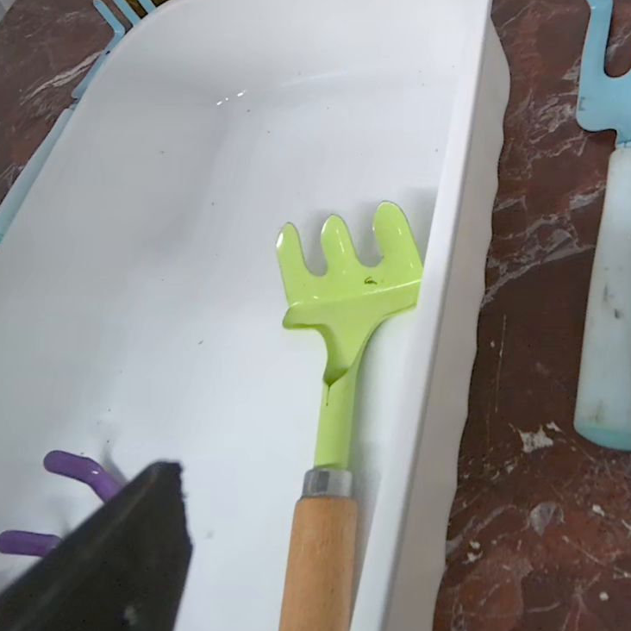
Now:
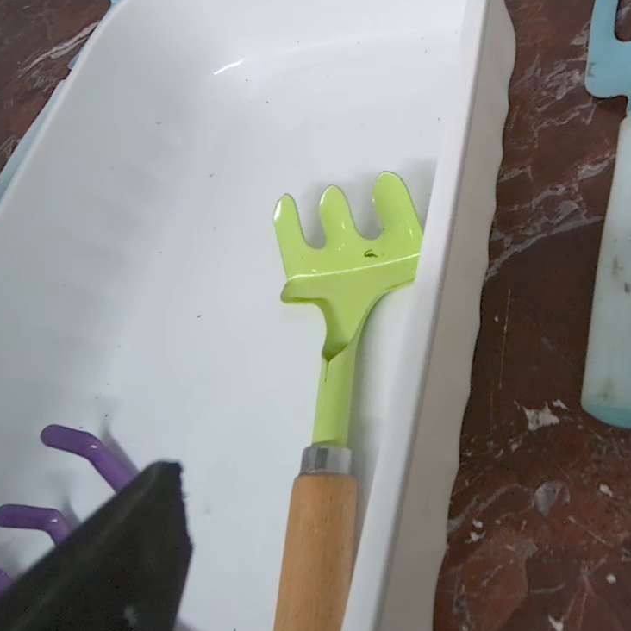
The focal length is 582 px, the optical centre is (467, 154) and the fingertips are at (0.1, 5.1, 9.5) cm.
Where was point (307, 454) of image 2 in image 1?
[309, 478]
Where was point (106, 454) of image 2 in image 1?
[107, 480]
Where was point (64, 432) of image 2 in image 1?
[66, 458]
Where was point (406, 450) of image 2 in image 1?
[407, 472]
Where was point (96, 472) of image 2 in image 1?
[96, 497]
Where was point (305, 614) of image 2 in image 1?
out of view
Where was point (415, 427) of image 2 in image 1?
[415, 450]
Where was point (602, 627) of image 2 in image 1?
out of view
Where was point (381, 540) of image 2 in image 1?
[383, 561]
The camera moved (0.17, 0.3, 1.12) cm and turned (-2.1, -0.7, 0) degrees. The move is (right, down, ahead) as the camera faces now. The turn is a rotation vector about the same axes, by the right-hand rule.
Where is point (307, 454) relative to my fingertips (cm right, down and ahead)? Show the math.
Same point in image 1: (309, 478)
Lens distortion: small
Corrected for the turn = (309, 478) rotated by (2.1, 0.7, 0) degrees = (320, 450)
Parallax in x = 320 − 307 = 13 px
Pixels from centre = 320 − 467 = -147 px
Depth = (focal length × move right − pixels from centre × move ahead) ÷ parallax = (582 × 0.17 − (-147) × 1.12) ÷ 13 = (98.94 − (-164.64)) ÷ 13 = 263.58 ÷ 13 = 20.3 cm
Right of the camera ≈ -5.6 cm
Down from the camera ≈ 9.8 cm
From the fingertips = (right, down, depth) − fingertips = (-5.6, 9.8, 20.3) − (0.1, 5.1, 9.5) = (-5.7, 4.7, 10.8) cm
Between the fingers? no
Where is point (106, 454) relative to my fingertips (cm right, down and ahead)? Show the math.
Same point in image 1: (107, 480)
Lens distortion: small
Corrected for the turn = (107, 480) rotated by (2.1, 0.7, 0) degrees = (124, 450)
Parallax in x = 124 − 106 = 18 px
Pixels from centre = 124 − 467 = -343 px
Depth = (focal length × move right − pixels from centre × move ahead) ÷ parallax = (582 × 0.17 − (-343) × 1.12) ÷ 18 = (98.94 − (-384.16)) ÷ 18 = 483.1 ÷ 18 = 26.8 cm
Right of the camera ≈ -16.6 cm
Down from the camera ≈ 12.9 cm
From the fingertips = (right, down, depth) − fingertips = (-16.6, 12.9, 26.8) − (0.1, 5.1, 9.5) = (-16.7, 7.8, 17.3) cm
Between the fingers? no
